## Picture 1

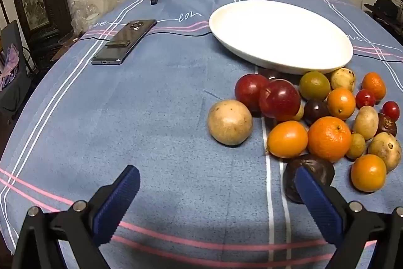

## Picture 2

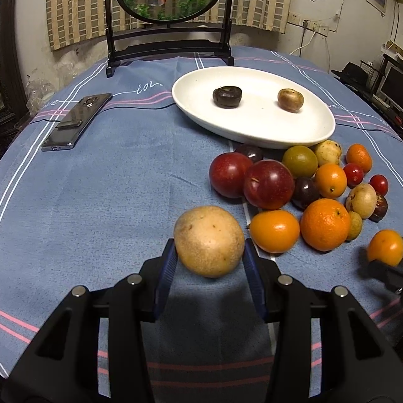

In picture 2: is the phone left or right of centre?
Left
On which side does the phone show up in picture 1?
Left
